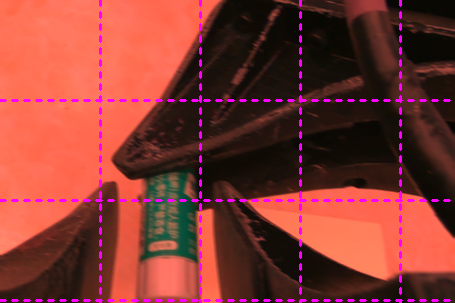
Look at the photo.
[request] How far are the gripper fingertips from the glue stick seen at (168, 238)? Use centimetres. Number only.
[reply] 2.6
